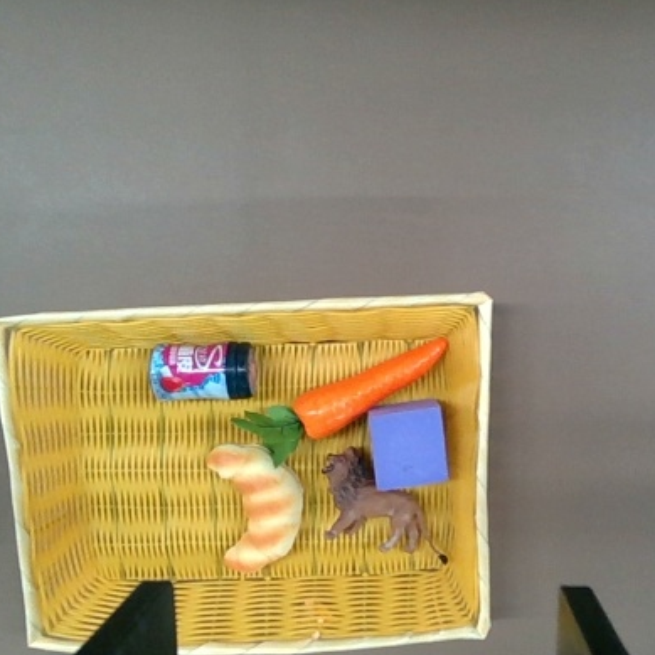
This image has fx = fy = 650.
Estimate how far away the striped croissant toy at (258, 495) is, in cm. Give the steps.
Physical size ~ 10.1 cm
Edges: (250, 447), (270, 561)
Apparent size = sqrt((270 - 250)**2 + (561 - 447)**2) = 116 px
Depth = focal length * physical size / apparent size = 650 * 10.1 / 116 = 56.6 cm
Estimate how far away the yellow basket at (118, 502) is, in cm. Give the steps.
Physical size ~ 38.6 cm
Edges: (13, 490), (485, 468)
Apparent size = sqrt((485 - 13)**2 + (490 - 468)**2) = 473 px
Depth = focal length * physical size / apparent size = 650 * 38.6 / 473 = 53.0 cm
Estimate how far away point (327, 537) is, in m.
0.571
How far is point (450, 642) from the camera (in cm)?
61.7
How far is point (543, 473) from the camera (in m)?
0.599
